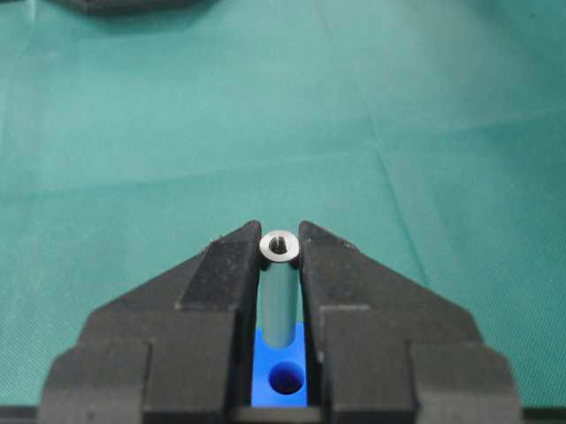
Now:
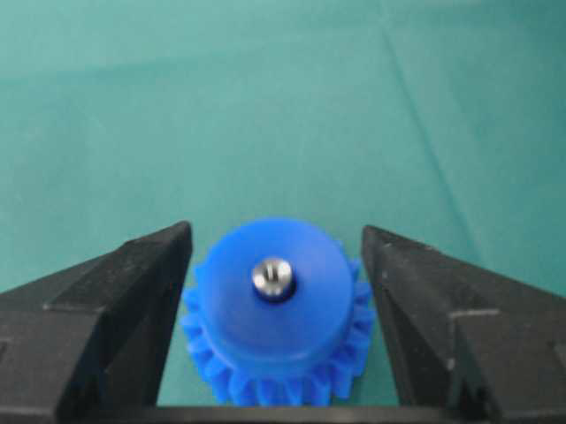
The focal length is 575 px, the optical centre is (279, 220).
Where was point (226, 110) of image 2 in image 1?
[244, 221]
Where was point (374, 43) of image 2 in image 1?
[370, 164]
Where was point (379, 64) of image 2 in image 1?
[375, 182]
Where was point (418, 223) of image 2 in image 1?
hidden
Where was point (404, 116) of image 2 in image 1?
[395, 228]
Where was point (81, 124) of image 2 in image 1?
[121, 230]
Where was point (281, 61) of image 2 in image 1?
[291, 178]
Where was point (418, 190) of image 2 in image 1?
hidden
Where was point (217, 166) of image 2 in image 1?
hidden
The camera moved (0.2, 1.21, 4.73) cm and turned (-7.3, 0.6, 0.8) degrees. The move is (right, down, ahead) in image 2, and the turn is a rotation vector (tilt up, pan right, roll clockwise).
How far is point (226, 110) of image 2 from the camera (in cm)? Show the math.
In image 1: (244, 221)
Lens distortion: small
With the camera's turn undone = (244, 221) rotated by (7.3, -0.6, -0.8) degrees = (237, 148)
Disparity in y = 148 - 110 = 38 px
Pixels from centre = 148 - 220 = -72 px
Depth = (focal length * move down - pixels from centre * move ahead) / disparity = (575 * 1.21 - (-72) * 4.73) / 38 = (695.75 - (-340.56)) / 38 = 1036.31 / 38 = 27.3 cm
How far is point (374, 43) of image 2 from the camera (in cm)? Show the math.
In image 1: (370, 164)
Lens distortion: small
With the camera's turn undone = (370, 164) rotated by (7.3, -0.6, -0.8) degrees = (364, 88)
Disparity in y = 88 - 43 = 45 px
Pixels from centre = 88 - 220 = -132 px
Depth = (focal length * move down - pixels from centre * move ahead) / disparity = (575 * 1.21 - (-132) * 4.73) / 45 = (695.75 - (-624.36)) / 45 = 1320.11 / 45 = 29.3 cm
